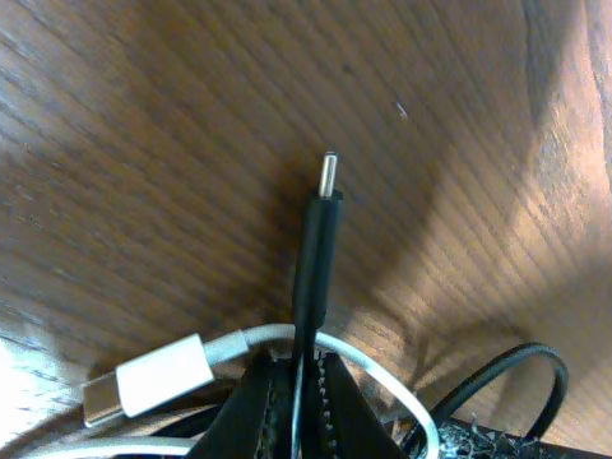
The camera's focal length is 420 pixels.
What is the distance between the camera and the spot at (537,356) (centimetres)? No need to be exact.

roughly 16 centimeters

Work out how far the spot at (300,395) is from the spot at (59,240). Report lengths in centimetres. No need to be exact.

roughly 5 centimeters

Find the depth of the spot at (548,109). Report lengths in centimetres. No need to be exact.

roughly 10 centimeters

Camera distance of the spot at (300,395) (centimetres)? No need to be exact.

roughly 8 centimeters

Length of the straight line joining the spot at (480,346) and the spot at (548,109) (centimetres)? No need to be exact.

roughly 8 centimeters

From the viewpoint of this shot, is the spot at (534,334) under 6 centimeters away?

no

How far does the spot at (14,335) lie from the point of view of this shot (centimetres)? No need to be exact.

roughly 7 centimeters

